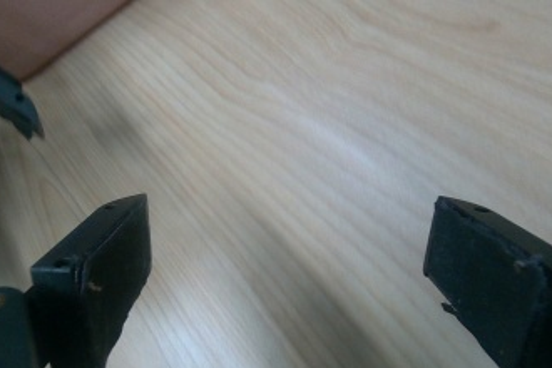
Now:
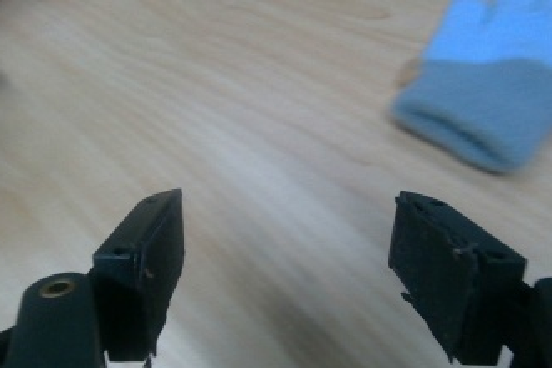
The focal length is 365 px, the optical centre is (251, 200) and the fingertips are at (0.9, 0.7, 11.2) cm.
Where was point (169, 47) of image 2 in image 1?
[282, 96]
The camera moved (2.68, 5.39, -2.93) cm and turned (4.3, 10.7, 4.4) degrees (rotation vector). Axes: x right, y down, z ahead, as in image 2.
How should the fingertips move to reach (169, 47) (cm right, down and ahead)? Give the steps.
In image 1: (282, 96)
Lens distortion: small
Without the rotation = (282, 96) rotated by (-4.3, -10.7, -4.4) degrees = (207, 125)
Shift in y = 125 − 47 = 78 px
Pixels from centre = 125 − 200 = -75 px
Depth = (focal length × move down − pixels from centre × move ahead) ÷ shift = (365 × 5.39 − (-75) × (-2.93)) ÷ 78 = (1967.35 − 219.75) ÷ 78 = 1747.6 ÷ 78 = 22.4 cm
Right of the camera = (x − centre x) × depth ÷ focal length = (169 − 251) × 22.4 ÷ 365 = -5.0 cm
Down from the camera = (y − centre y) × depth ÷ focal length = (47 − 200) × 22.4 ÷ 365 = -9.4 cm
Offset = (right, down, depth) − fingertips = (-5.0, -9.4, 22.4) − (0.9, 0.7, 11.2) = (-5.9, -10.1, 11.2) cm
If I closed now, would that point be between the fingertips? no
